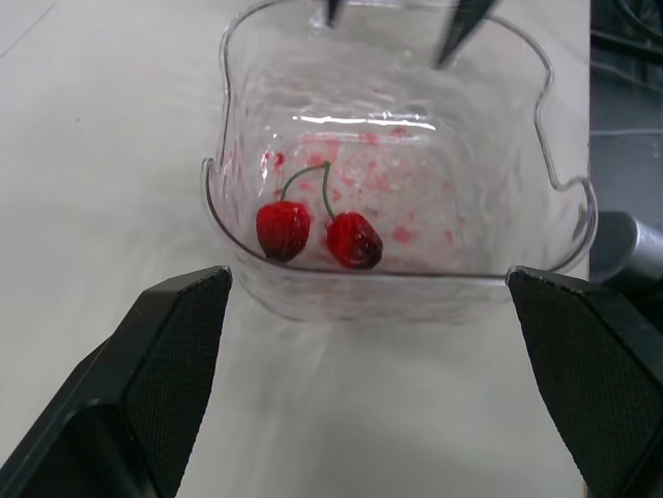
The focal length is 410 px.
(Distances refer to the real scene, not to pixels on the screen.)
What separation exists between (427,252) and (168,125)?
6.71 inches

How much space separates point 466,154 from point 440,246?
7.3 cm

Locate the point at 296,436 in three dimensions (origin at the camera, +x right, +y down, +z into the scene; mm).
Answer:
(-16, 80, 176)

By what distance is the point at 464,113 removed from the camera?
0.277 m

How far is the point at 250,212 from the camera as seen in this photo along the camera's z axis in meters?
0.225

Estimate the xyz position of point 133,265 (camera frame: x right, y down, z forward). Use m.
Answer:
(-0.100, 0.008, 0.204)

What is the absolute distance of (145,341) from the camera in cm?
6.2

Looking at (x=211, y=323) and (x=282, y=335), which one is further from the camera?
(x=282, y=335)

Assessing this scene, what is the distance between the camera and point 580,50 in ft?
1.065

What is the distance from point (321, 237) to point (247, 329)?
0.063m

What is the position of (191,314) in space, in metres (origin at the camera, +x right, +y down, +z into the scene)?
(-0.026, 0.012, 0.075)

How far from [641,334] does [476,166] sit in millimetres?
209

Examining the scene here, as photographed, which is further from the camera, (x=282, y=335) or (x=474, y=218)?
(x=474, y=218)

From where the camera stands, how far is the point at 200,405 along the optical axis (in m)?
0.079

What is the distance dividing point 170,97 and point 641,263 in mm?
407

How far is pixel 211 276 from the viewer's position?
0.295 ft

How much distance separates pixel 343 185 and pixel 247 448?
0.145 metres

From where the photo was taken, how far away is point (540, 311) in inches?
3.43

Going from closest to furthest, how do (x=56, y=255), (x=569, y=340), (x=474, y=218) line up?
(x=569, y=340), (x=56, y=255), (x=474, y=218)

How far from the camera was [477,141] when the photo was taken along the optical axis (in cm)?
26.7

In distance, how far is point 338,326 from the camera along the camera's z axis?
0.658 ft

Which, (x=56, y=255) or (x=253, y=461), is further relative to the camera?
(x=56, y=255)

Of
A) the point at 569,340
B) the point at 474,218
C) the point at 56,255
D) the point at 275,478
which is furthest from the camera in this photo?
the point at 474,218
